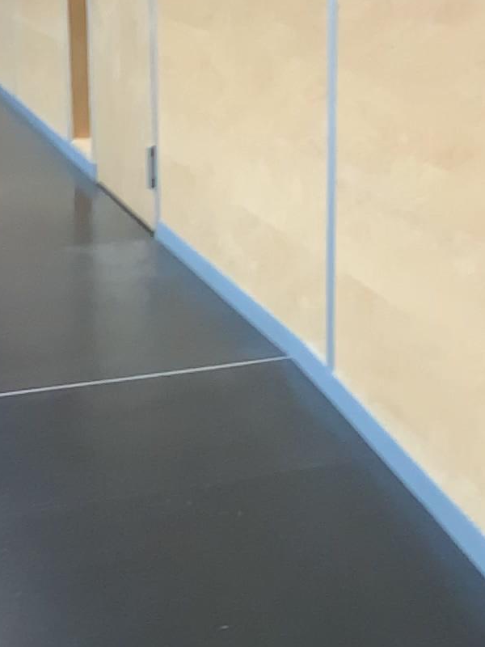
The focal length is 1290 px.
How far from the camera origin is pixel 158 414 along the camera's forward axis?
127 inches

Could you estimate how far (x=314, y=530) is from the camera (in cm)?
273

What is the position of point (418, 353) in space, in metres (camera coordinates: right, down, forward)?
(0.37, 0.06, 2.77)

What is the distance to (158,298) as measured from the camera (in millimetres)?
4038

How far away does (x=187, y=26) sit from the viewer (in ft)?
13.6

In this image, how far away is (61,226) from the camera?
4.79 metres

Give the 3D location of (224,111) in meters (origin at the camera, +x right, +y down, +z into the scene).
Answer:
(-0.06, -0.64, 3.85)

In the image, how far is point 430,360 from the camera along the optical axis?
2720mm

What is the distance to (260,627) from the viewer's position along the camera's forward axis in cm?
243

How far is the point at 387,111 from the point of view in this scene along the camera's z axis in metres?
2.76

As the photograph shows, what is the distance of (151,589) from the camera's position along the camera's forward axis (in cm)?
252

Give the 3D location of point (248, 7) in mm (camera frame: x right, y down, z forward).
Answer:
(17, -876, 3512)
